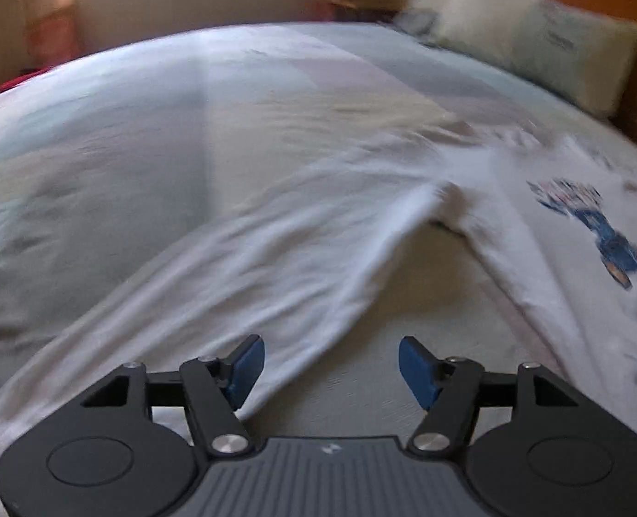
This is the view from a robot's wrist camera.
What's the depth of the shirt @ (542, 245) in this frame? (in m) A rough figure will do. 0.26
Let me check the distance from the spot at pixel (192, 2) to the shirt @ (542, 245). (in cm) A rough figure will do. 233
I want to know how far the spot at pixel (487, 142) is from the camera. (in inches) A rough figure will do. 15
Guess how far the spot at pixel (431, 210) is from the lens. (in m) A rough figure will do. 0.25
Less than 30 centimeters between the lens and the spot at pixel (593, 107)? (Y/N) N
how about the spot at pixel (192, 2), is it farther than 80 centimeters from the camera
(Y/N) Y
